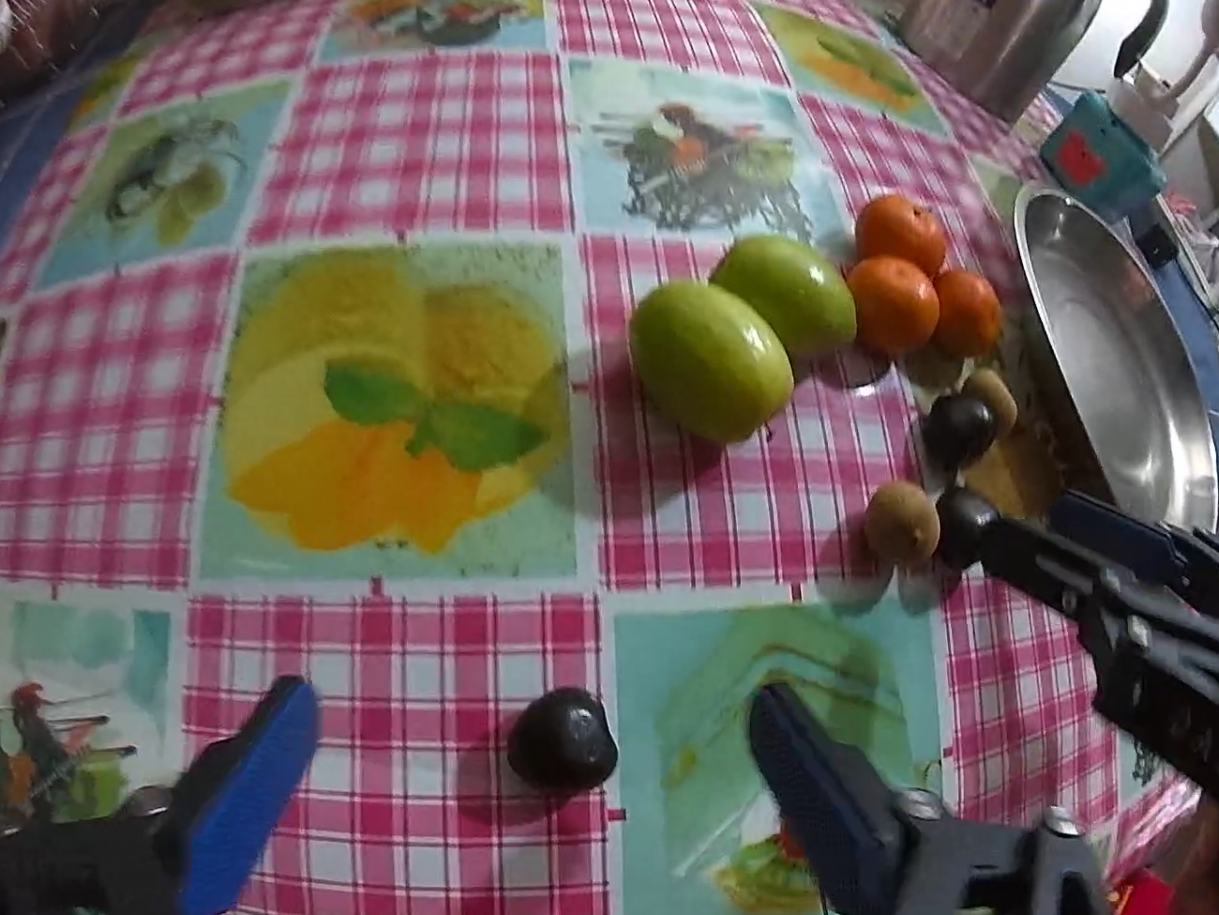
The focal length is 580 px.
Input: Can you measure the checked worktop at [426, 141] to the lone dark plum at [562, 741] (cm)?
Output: 22.2 centimetres.
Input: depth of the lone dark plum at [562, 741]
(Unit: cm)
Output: 13.1 centimetres.
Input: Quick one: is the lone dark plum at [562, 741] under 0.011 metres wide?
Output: No.
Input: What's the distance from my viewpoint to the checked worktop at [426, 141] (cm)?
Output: 19.5 centimetres.
